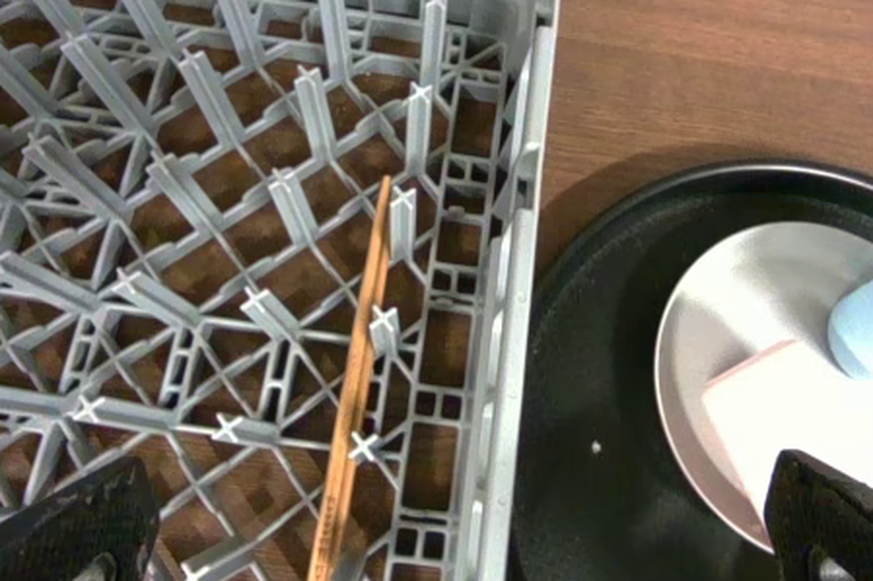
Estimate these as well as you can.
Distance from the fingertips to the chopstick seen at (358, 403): 0.228 m.
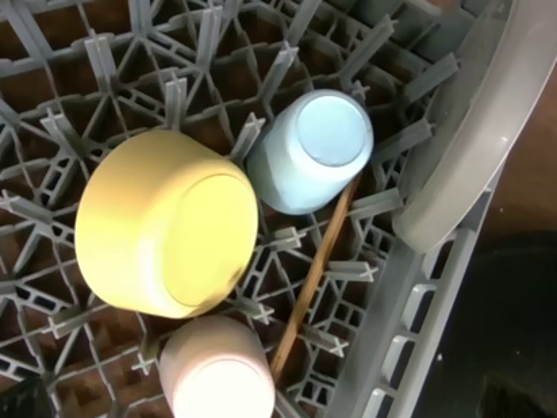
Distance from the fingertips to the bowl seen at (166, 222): 0.148 m.
